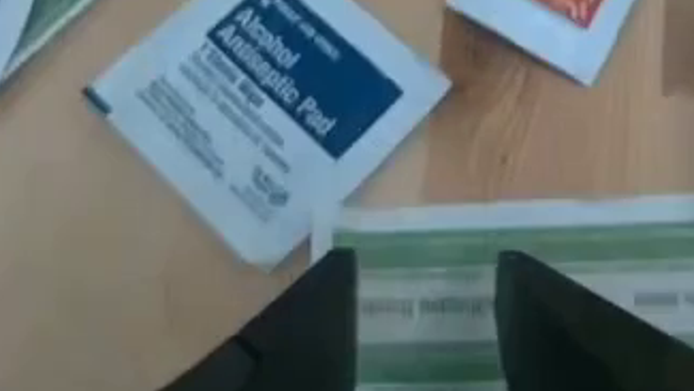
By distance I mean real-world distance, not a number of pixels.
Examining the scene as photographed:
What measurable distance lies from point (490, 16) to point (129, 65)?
72mm

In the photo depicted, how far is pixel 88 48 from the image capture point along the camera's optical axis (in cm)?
13.7

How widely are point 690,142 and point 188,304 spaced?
0.322 ft

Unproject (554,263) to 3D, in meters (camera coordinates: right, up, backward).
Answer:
(0.038, -0.012, -0.126)

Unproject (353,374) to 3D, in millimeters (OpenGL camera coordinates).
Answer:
(1, -25, -98)

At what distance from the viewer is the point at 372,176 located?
13.0cm

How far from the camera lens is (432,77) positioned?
0.438 feet

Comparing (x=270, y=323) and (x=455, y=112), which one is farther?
(x=455, y=112)

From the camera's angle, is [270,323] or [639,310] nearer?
[270,323]

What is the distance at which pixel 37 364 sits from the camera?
0.408 feet

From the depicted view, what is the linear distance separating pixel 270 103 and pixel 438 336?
53mm

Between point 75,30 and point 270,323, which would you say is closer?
point 270,323

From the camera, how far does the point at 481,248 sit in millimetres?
127

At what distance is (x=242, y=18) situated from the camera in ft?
0.45

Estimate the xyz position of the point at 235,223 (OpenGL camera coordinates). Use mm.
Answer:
(-20, -5, -127)

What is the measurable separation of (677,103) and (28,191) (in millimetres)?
125

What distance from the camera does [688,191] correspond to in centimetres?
12.8

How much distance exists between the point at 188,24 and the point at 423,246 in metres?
0.06

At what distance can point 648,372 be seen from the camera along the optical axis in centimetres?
6.7

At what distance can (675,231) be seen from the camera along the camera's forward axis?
12.6 centimetres
